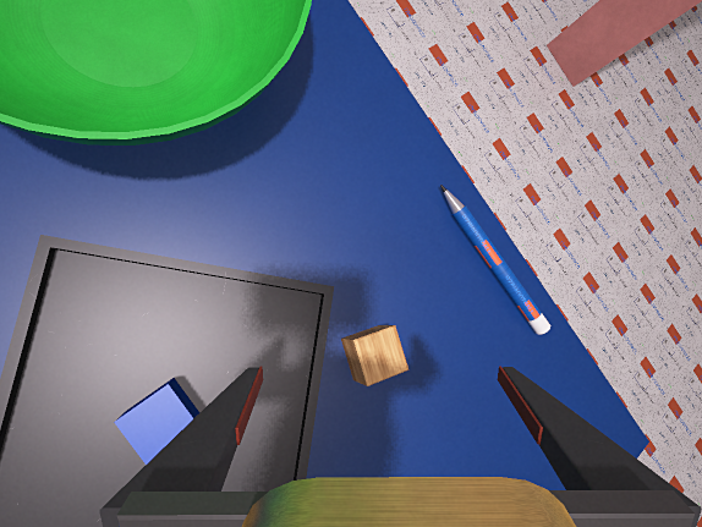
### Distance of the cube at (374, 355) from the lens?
9.2 inches

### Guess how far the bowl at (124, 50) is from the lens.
9.4 inches

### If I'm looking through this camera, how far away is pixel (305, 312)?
9.8 inches

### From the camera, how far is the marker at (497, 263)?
11.3 inches

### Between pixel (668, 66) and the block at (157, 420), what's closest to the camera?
the block at (157, 420)

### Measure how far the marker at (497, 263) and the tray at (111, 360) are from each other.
9.5 inches

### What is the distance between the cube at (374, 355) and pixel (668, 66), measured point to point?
73.9 inches

